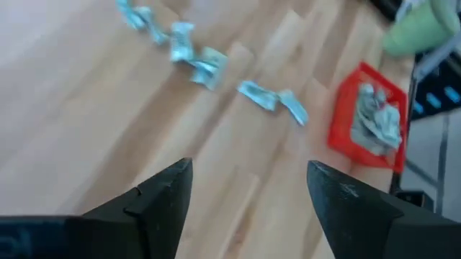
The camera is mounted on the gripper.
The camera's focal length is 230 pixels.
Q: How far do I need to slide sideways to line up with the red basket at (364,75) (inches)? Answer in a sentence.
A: The side offset from the fingertips to the red basket at (364,75) works out to 8.3 in to the right.
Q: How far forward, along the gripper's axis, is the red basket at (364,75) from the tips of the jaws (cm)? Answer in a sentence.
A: In the pointing direction, the distance still to close between the jaws and the red basket at (364,75) is 30.3 cm.
